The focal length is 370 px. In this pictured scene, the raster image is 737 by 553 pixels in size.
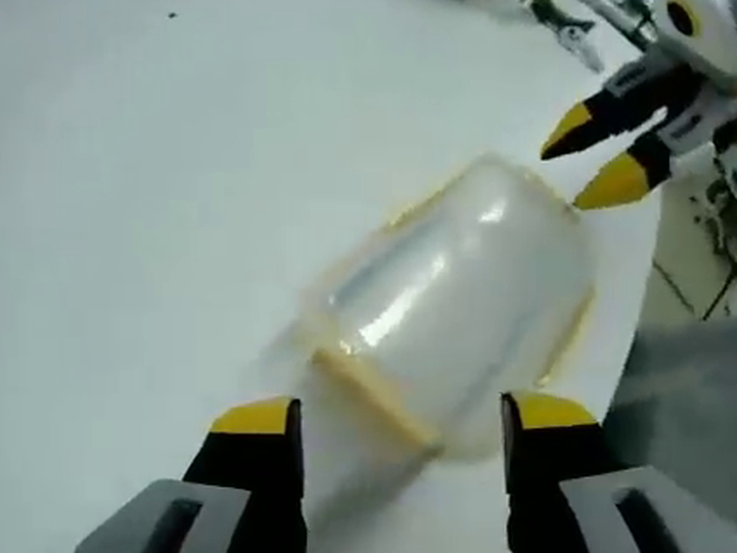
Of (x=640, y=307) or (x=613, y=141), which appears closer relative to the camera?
(x=640, y=307)

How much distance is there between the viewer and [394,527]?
17.5cm

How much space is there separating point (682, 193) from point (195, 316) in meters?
3.634

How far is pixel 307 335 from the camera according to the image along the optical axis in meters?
0.213

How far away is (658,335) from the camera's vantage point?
0.276 m

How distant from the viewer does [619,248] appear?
0.341 metres

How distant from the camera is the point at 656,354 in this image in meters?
0.270

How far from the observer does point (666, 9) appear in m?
0.122

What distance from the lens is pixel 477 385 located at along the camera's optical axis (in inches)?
8.98

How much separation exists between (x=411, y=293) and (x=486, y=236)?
0.089 meters

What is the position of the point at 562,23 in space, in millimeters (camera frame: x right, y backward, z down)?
(458, -631, -593)

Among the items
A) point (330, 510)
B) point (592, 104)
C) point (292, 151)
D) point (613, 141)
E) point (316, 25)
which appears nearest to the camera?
point (330, 510)

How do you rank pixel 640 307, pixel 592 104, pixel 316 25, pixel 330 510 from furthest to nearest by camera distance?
pixel 316 25 → pixel 640 307 → pixel 592 104 → pixel 330 510

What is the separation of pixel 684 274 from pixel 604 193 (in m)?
2.501

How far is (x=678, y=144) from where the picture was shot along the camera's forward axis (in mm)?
148

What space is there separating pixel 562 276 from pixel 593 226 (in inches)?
4.01

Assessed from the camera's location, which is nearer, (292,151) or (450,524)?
(450,524)

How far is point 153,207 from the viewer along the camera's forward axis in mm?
215

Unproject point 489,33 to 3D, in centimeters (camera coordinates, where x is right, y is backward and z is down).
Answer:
(20.3, -50.3, -41.0)

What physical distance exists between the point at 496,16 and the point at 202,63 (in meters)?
0.594

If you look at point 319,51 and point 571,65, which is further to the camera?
point 571,65

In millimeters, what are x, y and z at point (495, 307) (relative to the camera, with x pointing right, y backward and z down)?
(92, -259, 24)

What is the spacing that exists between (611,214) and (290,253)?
0.367 m
